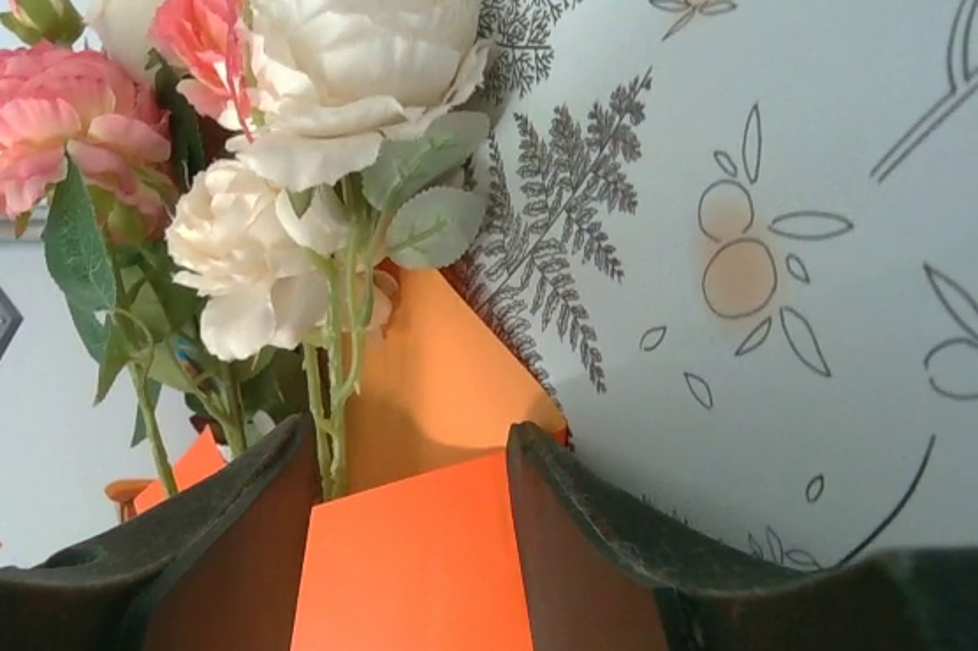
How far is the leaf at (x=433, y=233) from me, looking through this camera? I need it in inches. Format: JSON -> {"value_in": 6.3}
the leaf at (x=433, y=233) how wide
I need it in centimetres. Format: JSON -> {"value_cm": 1.9}
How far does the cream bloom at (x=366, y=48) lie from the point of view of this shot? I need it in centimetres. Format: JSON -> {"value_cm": 13.9}
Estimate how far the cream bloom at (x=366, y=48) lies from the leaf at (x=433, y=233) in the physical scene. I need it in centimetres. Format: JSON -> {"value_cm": 4.2}
